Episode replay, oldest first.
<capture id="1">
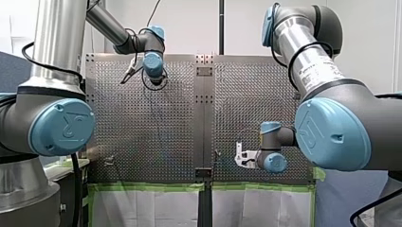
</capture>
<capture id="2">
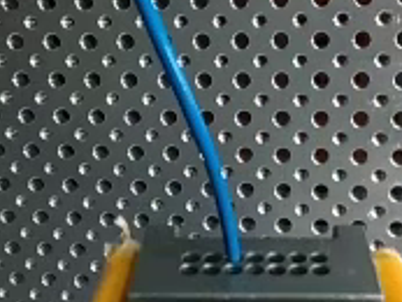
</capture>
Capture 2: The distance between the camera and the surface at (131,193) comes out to 392 millimetres.
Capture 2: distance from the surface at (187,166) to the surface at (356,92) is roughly 99 millimetres
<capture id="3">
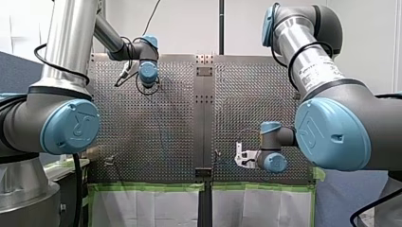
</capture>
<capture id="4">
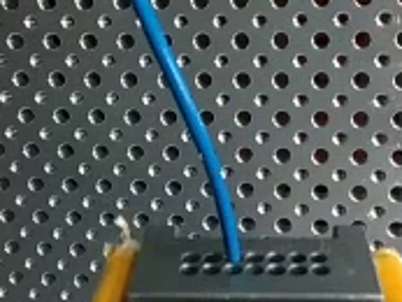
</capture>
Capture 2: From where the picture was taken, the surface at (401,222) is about 364 millimetres away.
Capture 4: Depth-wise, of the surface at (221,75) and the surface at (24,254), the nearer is the surface at (221,75).
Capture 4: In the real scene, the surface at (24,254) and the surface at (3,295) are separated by 35 millimetres, point to point.
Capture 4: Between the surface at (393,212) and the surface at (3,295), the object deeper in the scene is the surface at (3,295).
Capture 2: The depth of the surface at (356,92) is 347 millimetres.
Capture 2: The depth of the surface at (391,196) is 363 millimetres.
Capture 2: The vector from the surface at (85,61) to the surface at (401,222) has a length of 187 millimetres.
